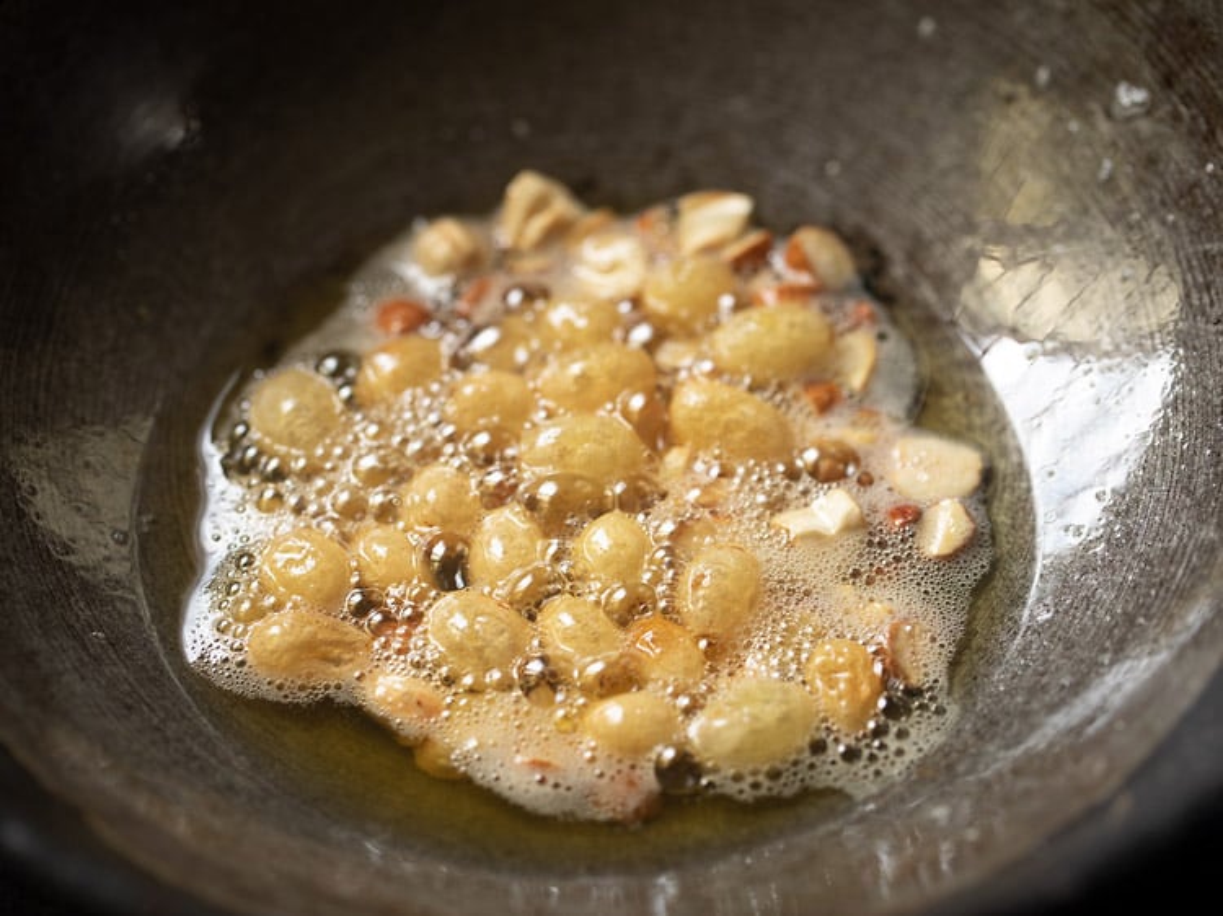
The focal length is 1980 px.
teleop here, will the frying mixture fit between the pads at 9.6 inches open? yes
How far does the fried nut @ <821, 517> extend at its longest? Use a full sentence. The longest measurement of the fried nut @ <821, 517> is around 0.4 inches.
